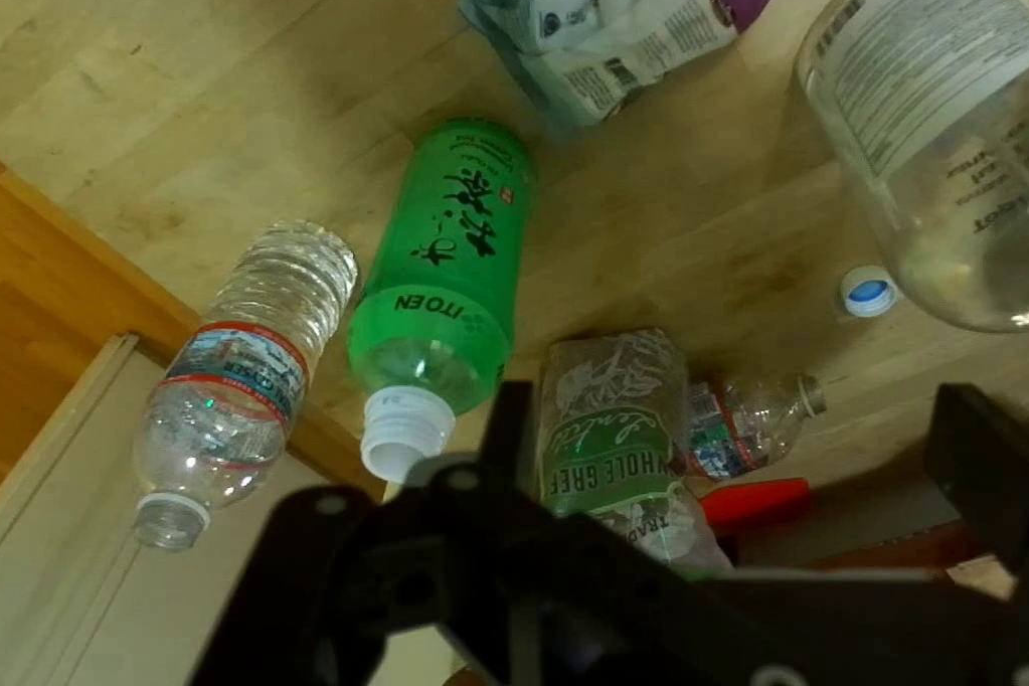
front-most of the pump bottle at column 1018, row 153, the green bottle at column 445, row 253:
the pump bottle
